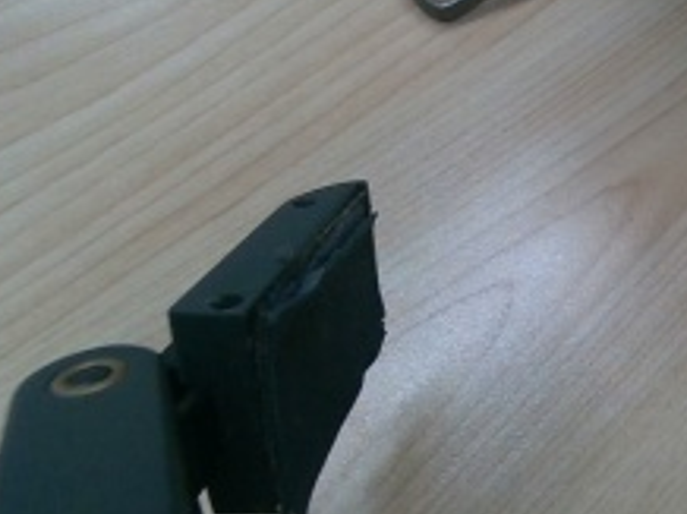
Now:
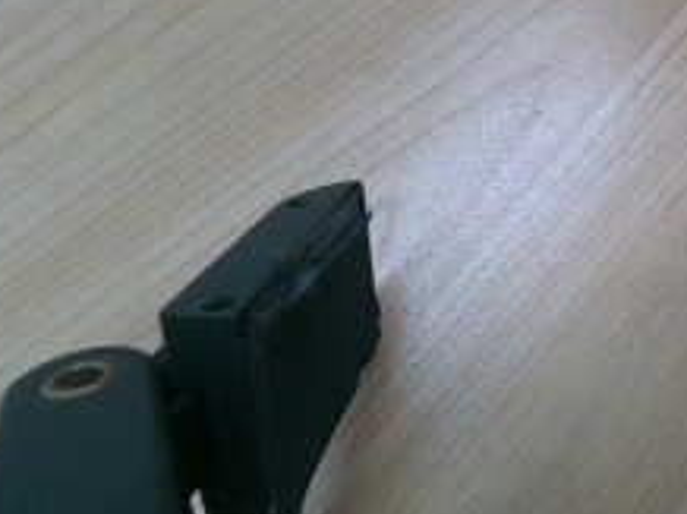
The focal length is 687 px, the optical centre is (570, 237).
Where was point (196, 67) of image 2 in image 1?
[363, 165]
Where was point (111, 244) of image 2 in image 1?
hidden
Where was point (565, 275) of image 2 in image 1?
[648, 353]
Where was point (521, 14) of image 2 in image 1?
[619, 137]
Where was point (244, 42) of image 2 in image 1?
[400, 147]
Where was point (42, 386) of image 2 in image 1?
on the gripper
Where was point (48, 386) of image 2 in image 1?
on the gripper
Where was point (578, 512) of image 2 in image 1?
out of view
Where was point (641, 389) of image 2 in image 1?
out of view
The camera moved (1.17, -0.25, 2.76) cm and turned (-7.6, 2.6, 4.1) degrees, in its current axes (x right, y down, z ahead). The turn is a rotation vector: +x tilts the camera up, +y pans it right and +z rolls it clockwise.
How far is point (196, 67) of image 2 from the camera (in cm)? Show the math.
Same point in image 1: (363, 165)
Lens distortion: small
With the camera's turn undone = (363, 165) rotated by (7.6, -2.6, -4.1) degrees = (315, 86)
Parallax in x = 315 - 196 = 119 px
Pixels from centre = 315 - 570 = -255 px
Depth = (focal length * move right - pixels from centre * move ahead) / parallax = (687 * 1.17 - (-255) * 2.76) / 119 = (803.79 - (-703.8)) / 119 = 1507.59 / 119 = 12.7 cm
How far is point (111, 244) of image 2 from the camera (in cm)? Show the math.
Same point in image 1: hidden, so can't triangulate
Depth ≈ 11.1 cm
